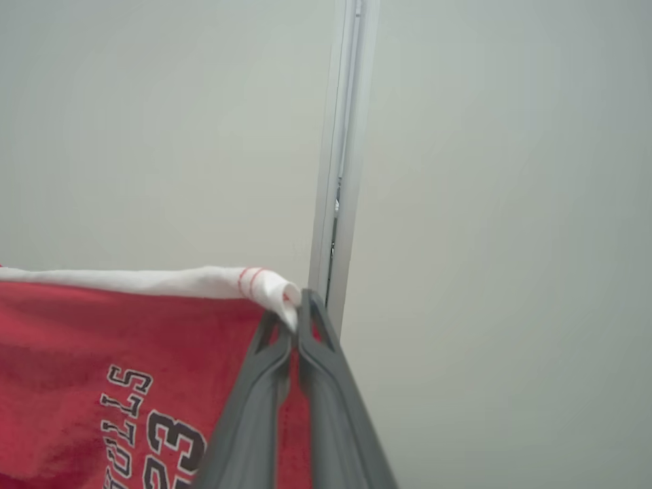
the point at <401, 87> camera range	23.3 inches
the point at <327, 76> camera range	24.1 inches
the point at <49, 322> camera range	6.4 inches
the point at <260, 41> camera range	24.6 inches
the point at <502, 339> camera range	23.7 inches
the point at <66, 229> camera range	27.1 inches
